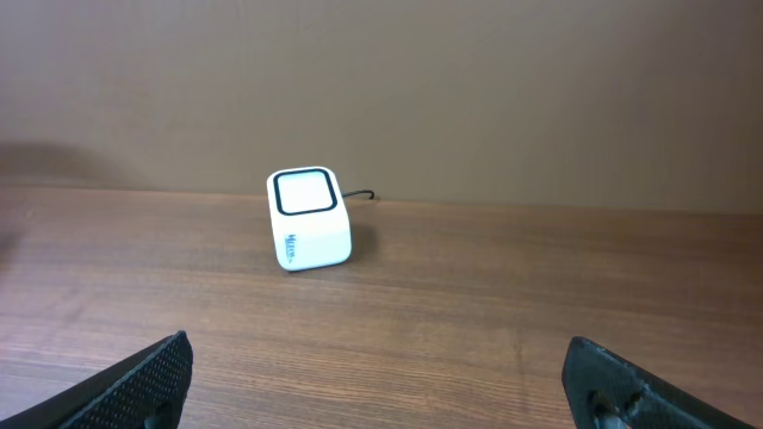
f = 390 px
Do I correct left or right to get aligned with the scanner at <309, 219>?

left

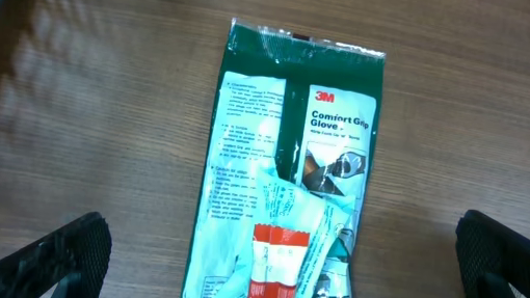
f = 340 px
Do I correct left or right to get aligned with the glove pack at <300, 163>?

right

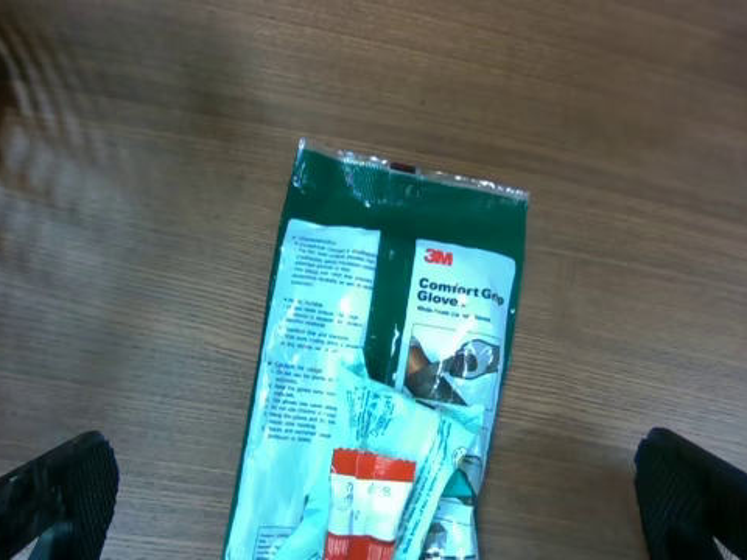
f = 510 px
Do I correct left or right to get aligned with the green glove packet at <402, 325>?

right

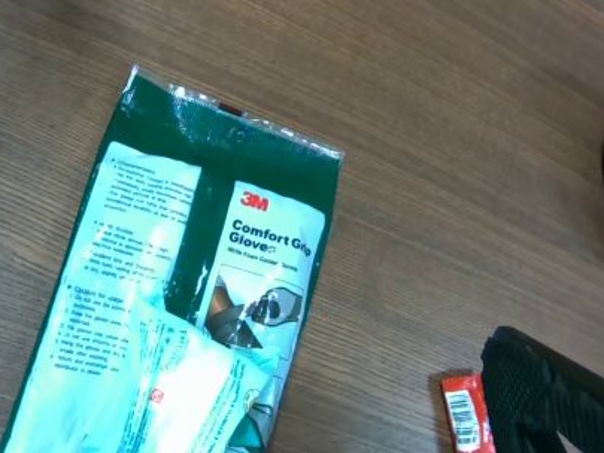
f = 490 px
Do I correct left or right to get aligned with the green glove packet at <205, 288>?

left

